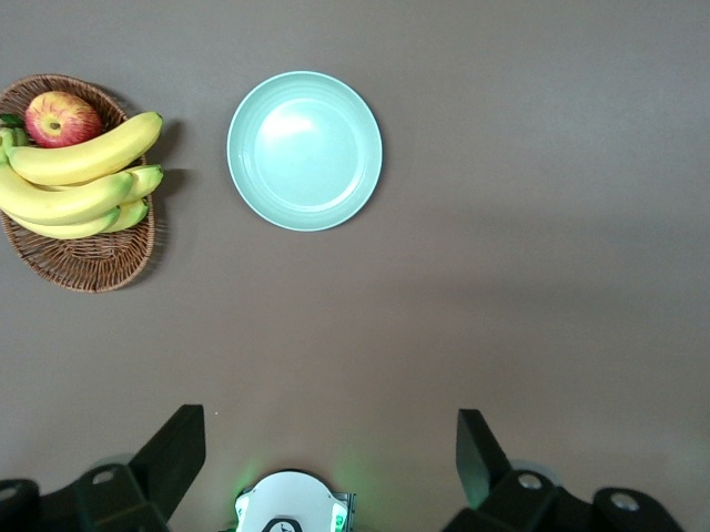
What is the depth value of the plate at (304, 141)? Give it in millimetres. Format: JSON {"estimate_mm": 561}
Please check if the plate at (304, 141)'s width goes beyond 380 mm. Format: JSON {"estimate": false}
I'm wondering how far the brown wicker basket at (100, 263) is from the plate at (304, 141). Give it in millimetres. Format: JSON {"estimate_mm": 338}
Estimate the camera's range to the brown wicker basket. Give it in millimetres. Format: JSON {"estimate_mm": 605}
